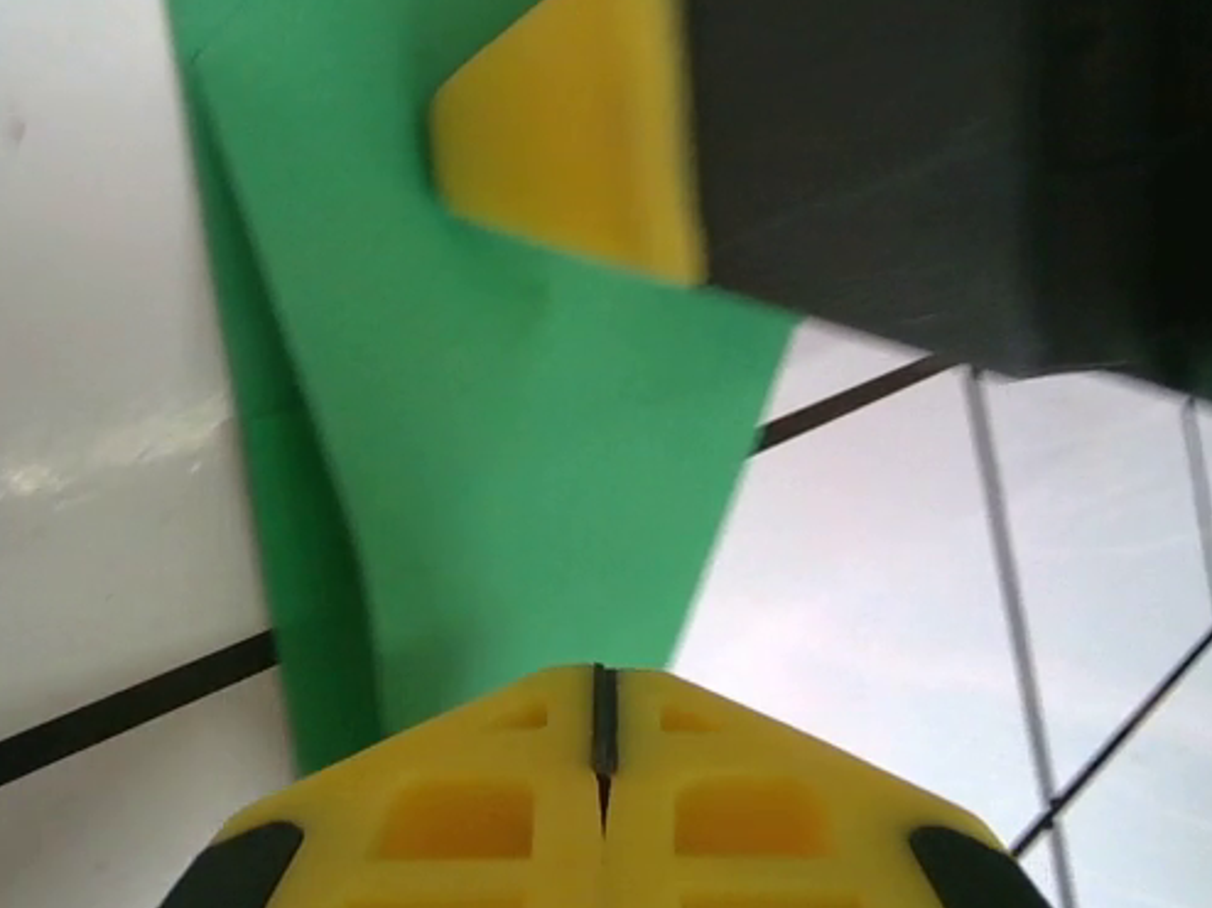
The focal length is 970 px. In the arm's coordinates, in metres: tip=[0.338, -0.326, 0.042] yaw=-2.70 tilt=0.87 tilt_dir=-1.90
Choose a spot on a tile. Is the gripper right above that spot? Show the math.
Tile: at (82, 847)
Where the gripper would land: (443, 670)
Error right in the image ≈ -0.038 m
Error up in the image ≈ -0.013 m
Image right, in the arm's axes = (cos(yaw), sin(yaw)) = (cos(-2.70), sin(-2.70)) = (-0.904, -0.427)
Image up, in the arm's axes = (-sin(yaw), cos(yaw)) = (0.427, -0.904)
Move = error right × image right + error up × image up = -0.038 × (-0.904, -0.427) + (-0.013) × (0.427, -0.904) = (0.029, 0.028) m
Goal = tip + move = (0.338, -0.326) + (0.029, 0.028) = (0.367, -0.298) m
Length of the move = √(0.029² + 0.028²) = 0.040 m
Lined up (within 0.02 m)? 0.040 ≥ 0.02, so no
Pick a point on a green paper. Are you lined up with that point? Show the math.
Green paper: at (533, 418)
Where the gripper would land: (443, 670)
Error right in the image ≈ 0.012 m
Error up in the image ≈ 0.031 m
Image right, in the arm's axes = (cos(yaw), sin(yaw)) = (cos(-2.70), sin(-2.70)) = (-0.904, -0.427)
Image up, in the arm's axes = (-sin(yaw), cos(yaw)) = (0.427, -0.904)
Move = error right × image right + error up × image up = 0.012 × (-0.904, -0.427) + 0.031 × (0.427, -0.904) = (0.002, -0.033) m
Goal = tip + move = (0.338, -0.326) + (0.002, -0.033) = (0.340, -0.359) m
Length of the move = √(0.002² + (-0.033)²) = 0.033 m
Lined up (within 0.02 m)? 0.033 ≥ 0.02, so no
